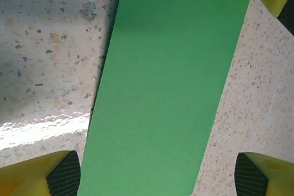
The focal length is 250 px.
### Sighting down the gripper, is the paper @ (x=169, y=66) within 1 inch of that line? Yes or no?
Yes.

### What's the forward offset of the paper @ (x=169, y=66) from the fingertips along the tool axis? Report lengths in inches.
Around 2.7 inches forward.

